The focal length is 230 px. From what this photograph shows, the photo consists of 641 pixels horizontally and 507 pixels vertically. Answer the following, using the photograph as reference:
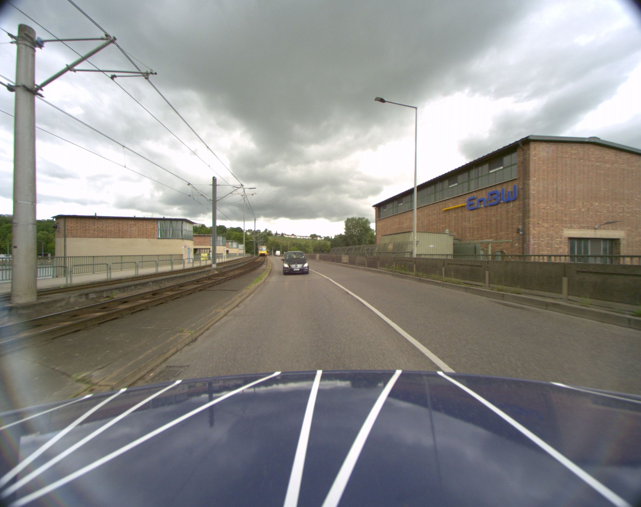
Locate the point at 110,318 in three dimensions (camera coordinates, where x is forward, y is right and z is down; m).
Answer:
(5.27, -4.71, 1.46)

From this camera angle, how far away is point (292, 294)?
9.25 m

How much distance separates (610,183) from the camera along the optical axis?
16.9 metres

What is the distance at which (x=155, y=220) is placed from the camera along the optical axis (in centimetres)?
2776

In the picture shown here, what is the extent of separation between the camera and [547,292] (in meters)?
5.87

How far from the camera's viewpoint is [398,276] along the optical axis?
12.8 metres

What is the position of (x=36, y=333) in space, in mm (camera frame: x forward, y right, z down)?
(4520, -5475, 1533)

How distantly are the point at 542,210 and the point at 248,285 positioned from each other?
63.2 ft

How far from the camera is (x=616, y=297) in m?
4.61

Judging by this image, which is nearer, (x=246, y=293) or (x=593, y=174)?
(x=246, y=293)

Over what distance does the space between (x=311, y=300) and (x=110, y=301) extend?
6722 mm

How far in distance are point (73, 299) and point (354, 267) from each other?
16.3 m

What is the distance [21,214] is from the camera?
5648mm

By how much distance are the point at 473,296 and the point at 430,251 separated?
10.8m

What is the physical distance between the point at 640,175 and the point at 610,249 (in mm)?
6002

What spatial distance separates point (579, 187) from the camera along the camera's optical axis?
53.6 ft

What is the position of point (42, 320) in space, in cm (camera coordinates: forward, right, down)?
(566, -672, 161)

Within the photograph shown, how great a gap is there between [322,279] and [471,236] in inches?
565

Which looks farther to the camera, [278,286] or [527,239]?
[527,239]

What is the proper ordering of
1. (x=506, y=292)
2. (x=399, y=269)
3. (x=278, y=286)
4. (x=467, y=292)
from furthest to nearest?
1. (x=399, y=269)
2. (x=278, y=286)
3. (x=467, y=292)
4. (x=506, y=292)

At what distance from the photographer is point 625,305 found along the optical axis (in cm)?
449

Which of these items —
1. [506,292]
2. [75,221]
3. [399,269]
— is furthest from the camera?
[75,221]

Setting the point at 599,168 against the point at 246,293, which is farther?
the point at 599,168
